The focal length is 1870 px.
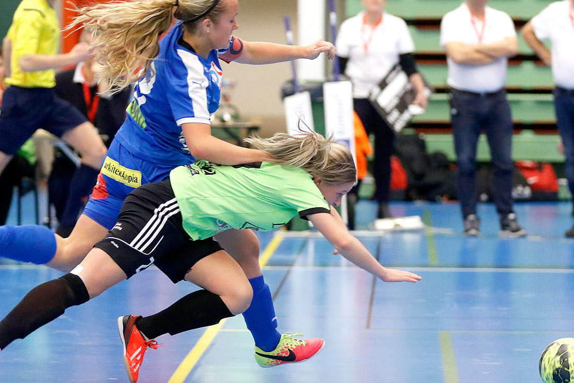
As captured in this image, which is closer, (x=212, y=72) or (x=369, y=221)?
(x=212, y=72)

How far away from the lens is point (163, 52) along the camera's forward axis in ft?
22.7

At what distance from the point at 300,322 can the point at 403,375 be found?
75.3 inches

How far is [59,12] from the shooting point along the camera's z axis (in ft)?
89.2

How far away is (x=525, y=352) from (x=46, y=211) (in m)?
10.3

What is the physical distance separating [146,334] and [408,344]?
169cm

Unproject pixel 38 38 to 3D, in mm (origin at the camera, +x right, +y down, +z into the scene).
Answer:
(-1594, -983, 11924)

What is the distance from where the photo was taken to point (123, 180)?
24.2ft

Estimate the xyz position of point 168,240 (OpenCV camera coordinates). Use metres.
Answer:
(-0.43, 0.18, 6.71)

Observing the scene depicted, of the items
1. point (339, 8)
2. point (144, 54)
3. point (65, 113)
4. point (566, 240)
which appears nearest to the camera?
point (144, 54)

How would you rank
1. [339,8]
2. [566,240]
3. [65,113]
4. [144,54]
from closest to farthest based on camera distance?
[144,54]
[65,113]
[566,240]
[339,8]

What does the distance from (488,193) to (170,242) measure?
1430cm

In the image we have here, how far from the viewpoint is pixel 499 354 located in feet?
26.3

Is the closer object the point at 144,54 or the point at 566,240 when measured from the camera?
the point at 144,54

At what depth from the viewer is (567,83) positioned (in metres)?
15.1

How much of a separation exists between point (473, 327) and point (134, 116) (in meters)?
2.47

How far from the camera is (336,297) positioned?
10.6 meters

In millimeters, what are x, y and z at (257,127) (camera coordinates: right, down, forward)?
(-263, -566, 16570)

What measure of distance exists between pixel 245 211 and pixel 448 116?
15.4 metres

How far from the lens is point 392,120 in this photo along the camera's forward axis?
53.0ft

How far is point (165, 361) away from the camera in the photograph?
25.7 ft

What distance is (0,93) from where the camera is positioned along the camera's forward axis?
1497 cm

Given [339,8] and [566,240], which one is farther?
[339,8]
